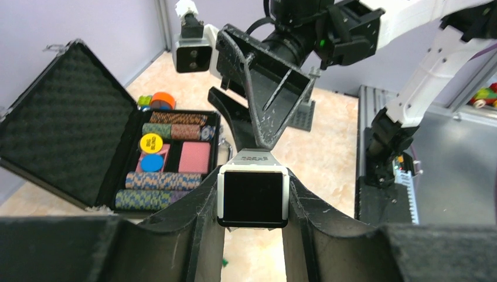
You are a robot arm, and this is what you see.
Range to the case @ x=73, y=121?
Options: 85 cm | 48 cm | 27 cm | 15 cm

48 cm

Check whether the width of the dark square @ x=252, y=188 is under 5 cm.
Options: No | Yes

Yes

